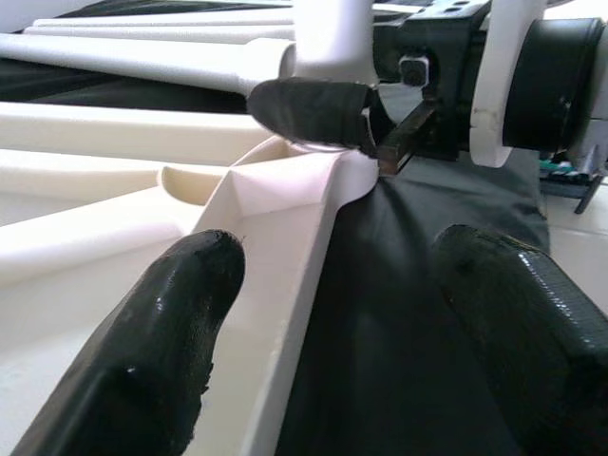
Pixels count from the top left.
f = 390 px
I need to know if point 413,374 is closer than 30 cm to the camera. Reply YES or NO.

YES

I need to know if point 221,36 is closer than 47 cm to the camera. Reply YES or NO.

YES

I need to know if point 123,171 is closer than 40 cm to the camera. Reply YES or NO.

YES

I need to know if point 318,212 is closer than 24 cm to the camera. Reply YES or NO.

YES

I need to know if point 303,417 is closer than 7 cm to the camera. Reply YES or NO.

NO

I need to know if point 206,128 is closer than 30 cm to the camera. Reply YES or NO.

YES

